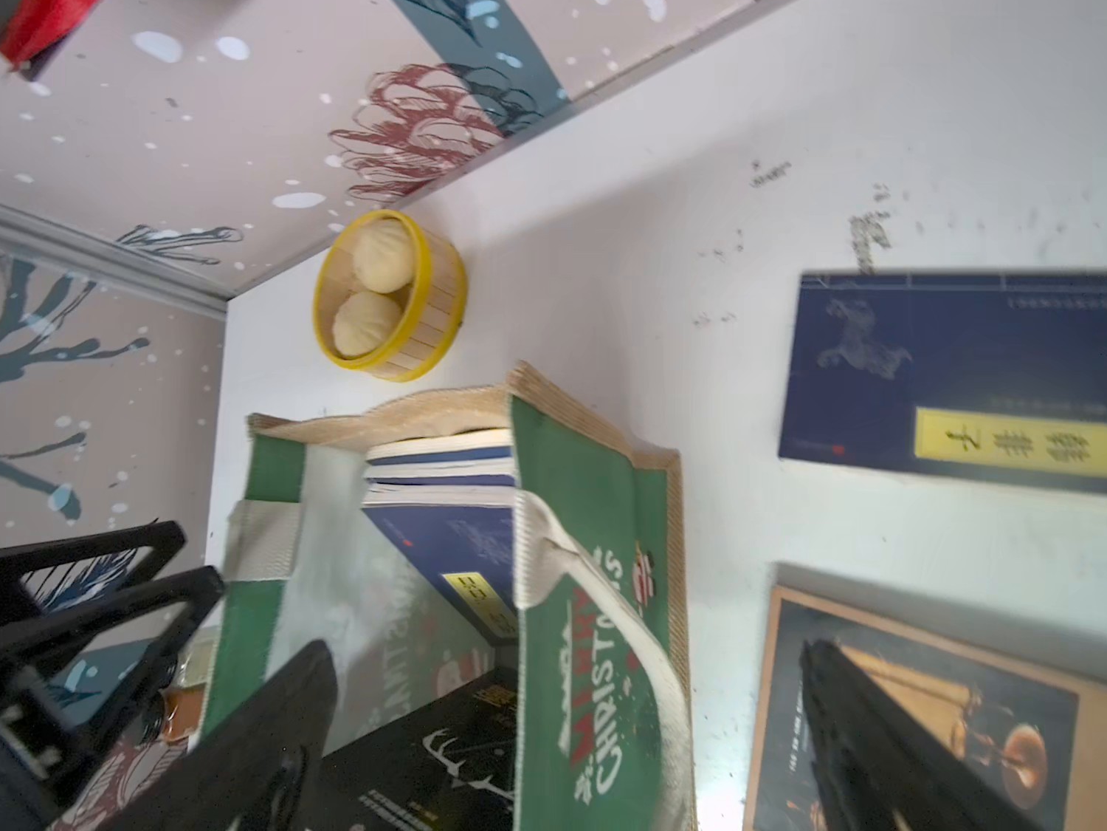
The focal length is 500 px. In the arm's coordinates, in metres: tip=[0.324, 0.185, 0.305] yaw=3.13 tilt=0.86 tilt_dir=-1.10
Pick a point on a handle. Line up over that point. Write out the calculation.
Handle: at (550, 555)
Spot straight below the gripper: (772, 570)
Offset right in the image ≈ -0.055 m
Offset up in the image ≈ 0.015 m
Image right, in the arm's axes = (cos(yaw), sin(yaw)) = (cos(3.13), sin(3.13)) = (-1.000, 0.012)
Image up, in the arm's axes = (-sin(yaw), cos(yaw)) = (-0.012, -1.000)
Move = offset right · image right + offset up · image up = -0.055 · (-1.000, 0.012) + 0.015 · (-0.012, -1.000) = (0.055, -0.016) m
Target = tip + move = (0.324, 0.185) + (0.055, -0.016) = (0.379, 0.169) m
Distance to move = √(0.055² + (-0.016)²) = 0.057 m
Lined up before moving (within 0.02 m)? 0.057 ≥ 0.02, so no
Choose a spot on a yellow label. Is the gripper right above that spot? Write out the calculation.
Yellow label: at (978, 438)
Spot straight below the gripper: (772, 570)
Offset right in the image ≈ 0.122 m
Offset up in the image ≈ 0.074 m
Image right, in the arm's axes = (cos(yaw), sin(yaw)) = (cos(3.13), sin(3.13)) = (-1.000, 0.012)
Image up, in the arm's axes = (-sin(yaw), cos(yaw)) = (-0.012, -1.000)
Move = offset right · image right + offset up · image up = 0.122 · (-1.000, 0.012) + 0.074 · (-0.012, -1.000) = (-0.123, -0.073) m
Target = tip + move = (0.324, 0.185) + (-0.123, -0.073) = (0.201, 0.112) m
Distance to move = √((-0.123)² + (-0.073)²) = 0.143 m
Lined up (within 0.02 m)? 0.143 ≥ 0.02, so no
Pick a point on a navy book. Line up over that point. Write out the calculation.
Navy book: at (983, 377)
Spot straight below the gripper: (772, 570)
Offset right in the image ≈ 0.132 m
Offset up in the image ≈ 0.110 m
Image right, in the arm's axes = (cos(yaw), sin(yaw)) = (cos(3.13), sin(3.13)) = (-1.000, 0.012)
Image up, in the arm's axes = (-sin(yaw), cos(yaw)) = (-0.012, -1.000)
Move = offset right · image right + offset up · image up = 0.132 · (-1.000, 0.012) + 0.110 · (-0.012, -1.000) = (-0.133, -0.108) m
Target = tip + move = (0.324, 0.185) + (-0.133, -0.108) = (0.191, 0.077) m
Distance to move = √((-0.133)² + (-0.108)²) = 0.171 m
Lined up before moving (within 0.02 m)? 0.171 ≥ 0.02, so no
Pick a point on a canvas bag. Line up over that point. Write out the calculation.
Canvas bag: at (614, 657)
Spot straight below the gripper: (772, 570)
Offset right in the image ≈ -0.075 m
Offset up in the image ≈ -0.039 m
Image right, in the arm's axes = (cos(yaw), sin(yaw)) = (cos(3.13), sin(3.13)) = (-1.000, 0.012)
Image up, in the arm's axes = (-sin(yaw), cos(yaw)) = (-0.012, -1.000)
Move = offset right · image right + offset up · image up = -0.075 · (-1.000, 0.012) + (-0.039) · (-0.012, -1.000) = (0.075, 0.038) m
Target = tip + move = (0.324, 0.185) + (0.075, 0.038) = (0.399, 0.223) m
Distance to move = √(0.075² + 0.038²) = 0.084 m
Lined up before moving (within 0.02 m)? 0.084 ≥ 0.02, so no
